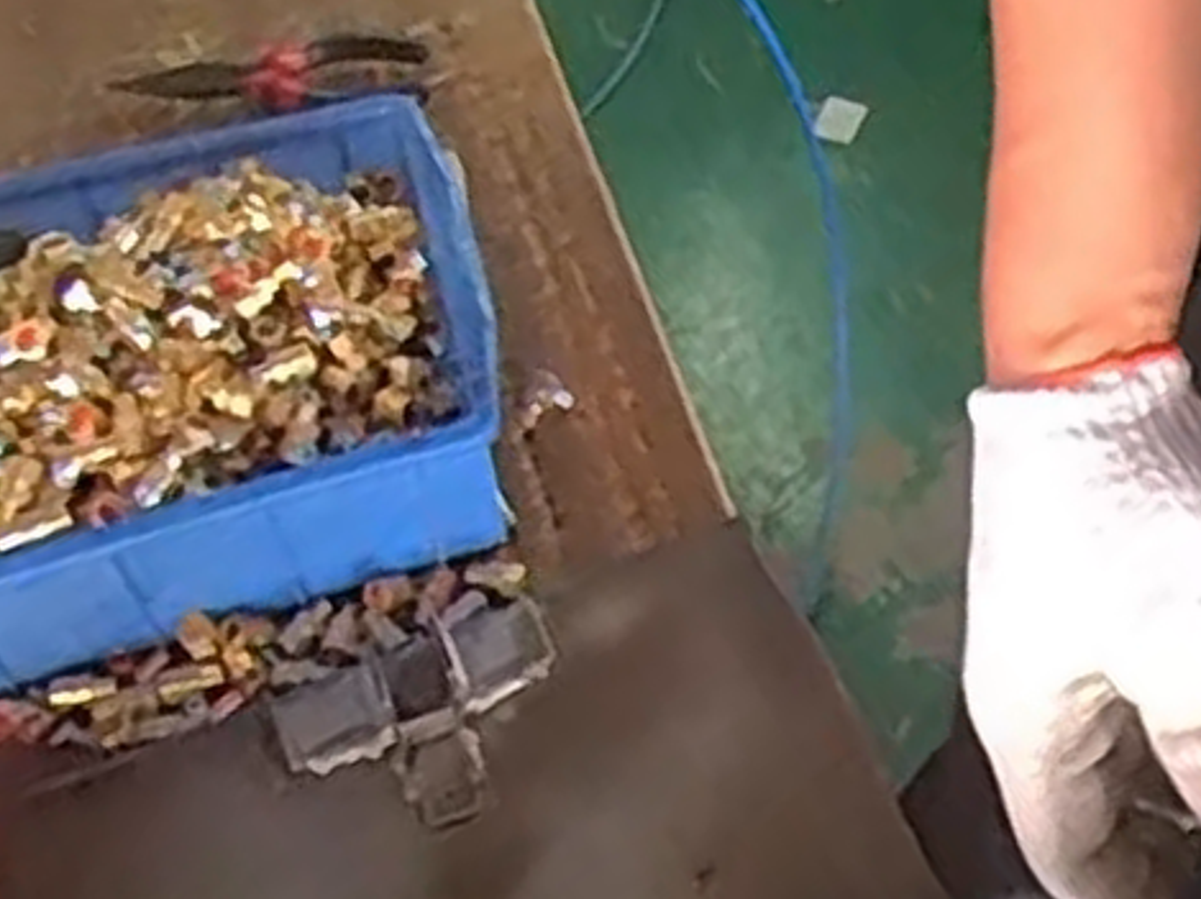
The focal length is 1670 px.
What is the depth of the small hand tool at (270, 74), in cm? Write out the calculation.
Opposite edges: (118, 93), (430, 47)
True size parallel to the image plane ≈ 16.1 cm
Apparent size = √((430 - 118)² + (93 - 47)²) = 315 px
Distance = focal length × true size / apparent size = 1670 × 16.1 / 315 = 85.4 cm
